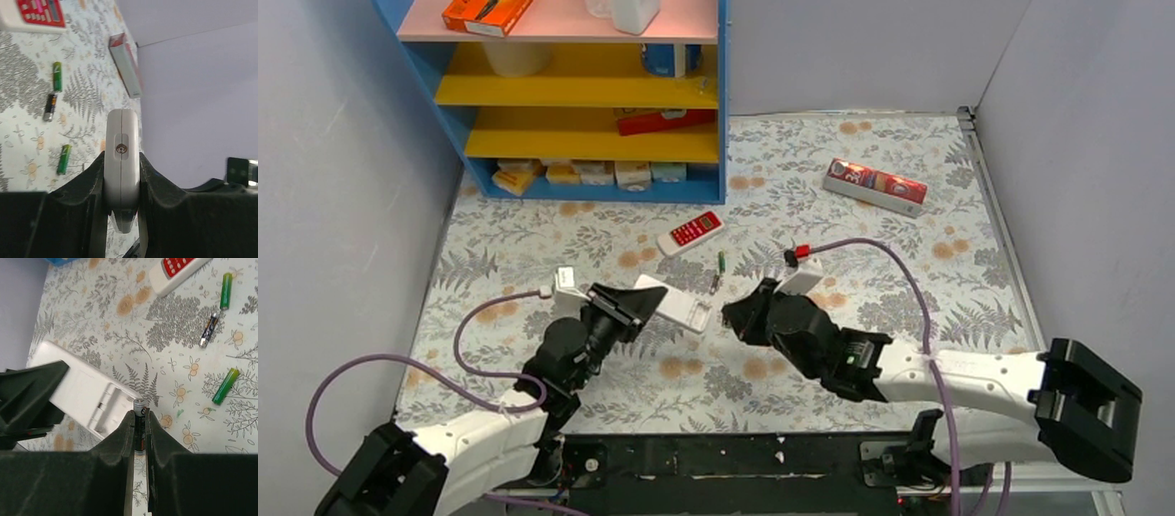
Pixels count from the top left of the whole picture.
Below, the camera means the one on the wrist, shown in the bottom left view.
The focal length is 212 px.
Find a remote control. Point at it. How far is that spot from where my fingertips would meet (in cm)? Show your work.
Where the fingertips would meet: pixel (141, 416), depth ≈ 14.9 cm
Remote control: pixel (81, 387), depth ≈ 19.7 cm
Ahead = object depth - fingertip depth = 19.7 - 14.9 = 4.8 cm
Right of the fingertips ≈ -5.6 cm
Down from the fingertips ≈ -2.1 cm
Straight-line distance = √(ahead² + right² + down²) = √(4.8² + (-5.6)² + (-2.1)²) = 7.7 cm
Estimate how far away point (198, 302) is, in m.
0.280
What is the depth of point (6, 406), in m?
0.206
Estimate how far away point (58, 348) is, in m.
0.211
